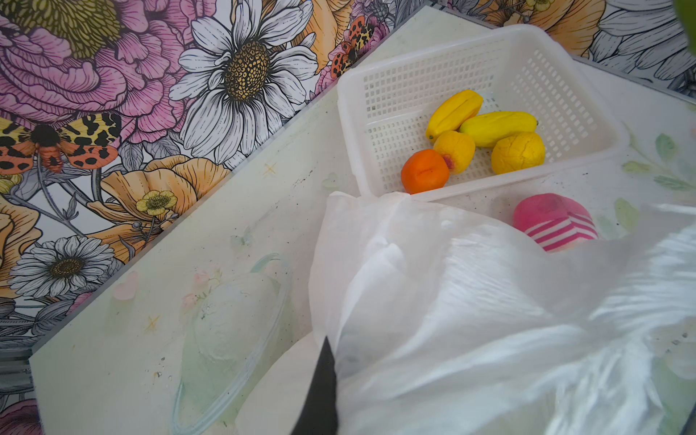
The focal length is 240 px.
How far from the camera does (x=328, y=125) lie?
0.54 m

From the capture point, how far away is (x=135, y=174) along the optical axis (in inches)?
16.47

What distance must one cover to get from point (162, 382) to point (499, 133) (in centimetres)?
65.9

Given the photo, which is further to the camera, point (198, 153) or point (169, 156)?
point (198, 153)

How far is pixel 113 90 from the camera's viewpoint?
33.6cm

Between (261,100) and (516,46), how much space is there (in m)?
0.48

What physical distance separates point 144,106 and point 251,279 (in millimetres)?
302

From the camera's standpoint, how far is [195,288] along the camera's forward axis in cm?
43.7

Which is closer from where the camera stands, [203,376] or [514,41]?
[203,376]

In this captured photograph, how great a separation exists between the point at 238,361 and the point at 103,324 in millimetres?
275

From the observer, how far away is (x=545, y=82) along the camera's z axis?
0.40 meters

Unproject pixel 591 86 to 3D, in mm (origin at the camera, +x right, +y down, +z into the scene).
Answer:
(360, -163, 348)

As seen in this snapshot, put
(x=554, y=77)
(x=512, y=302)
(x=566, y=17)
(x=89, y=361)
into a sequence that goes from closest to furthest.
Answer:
(x=512, y=302) → (x=554, y=77) → (x=89, y=361) → (x=566, y=17)

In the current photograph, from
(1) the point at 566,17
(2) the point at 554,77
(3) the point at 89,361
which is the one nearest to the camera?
(2) the point at 554,77

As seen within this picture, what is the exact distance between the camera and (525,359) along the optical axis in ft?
0.21

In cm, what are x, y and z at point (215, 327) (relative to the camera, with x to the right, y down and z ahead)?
(-20.4, 18.3, 40.4)

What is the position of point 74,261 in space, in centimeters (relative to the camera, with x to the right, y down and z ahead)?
(-47.0, 8.8, 43.3)

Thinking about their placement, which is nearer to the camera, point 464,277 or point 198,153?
point 464,277

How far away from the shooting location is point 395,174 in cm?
45.7

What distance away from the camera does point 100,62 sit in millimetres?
313

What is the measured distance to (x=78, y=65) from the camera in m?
0.30

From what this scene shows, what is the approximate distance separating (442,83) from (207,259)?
540 mm

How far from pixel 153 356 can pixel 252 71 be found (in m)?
0.49
